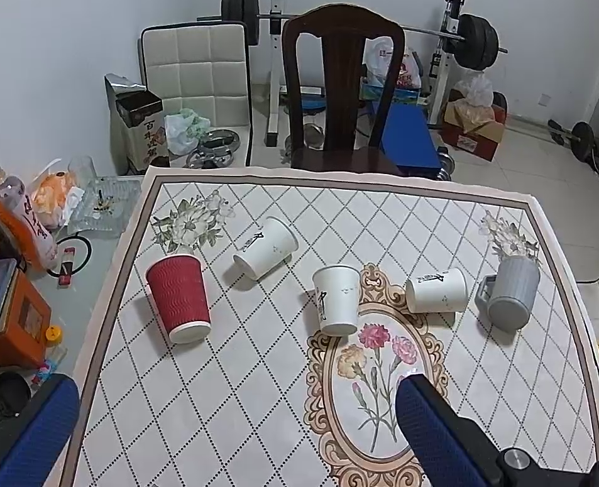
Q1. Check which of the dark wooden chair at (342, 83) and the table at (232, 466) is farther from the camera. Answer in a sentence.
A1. Between the table at (232, 466) and the dark wooden chair at (342, 83), the one that lies farther from the camera is the dark wooden chair.

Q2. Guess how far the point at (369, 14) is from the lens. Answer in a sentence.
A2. From the look of it, the point at (369, 14) is 111.2 centimeters from the camera.

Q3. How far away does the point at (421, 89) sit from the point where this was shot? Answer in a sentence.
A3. From where the picture was taken, the point at (421, 89) is about 223.5 centimeters away.

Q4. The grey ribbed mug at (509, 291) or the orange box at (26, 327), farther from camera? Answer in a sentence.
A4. As for the grey ribbed mug at (509, 291) and the orange box at (26, 327), the farther away is the grey ribbed mug.

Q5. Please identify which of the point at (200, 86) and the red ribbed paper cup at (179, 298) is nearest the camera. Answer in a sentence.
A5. The point at (200, 86) and the red ribbed paper cup at (179, 298) differ in depth, and the closer of them is the red ribbed paper cup at (179, 298).

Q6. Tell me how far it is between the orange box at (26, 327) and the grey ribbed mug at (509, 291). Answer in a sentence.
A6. As the crow flies, the orange box at (26, 327) to the grey ribbed mug at (509, 291) is 74.4 centimeters.

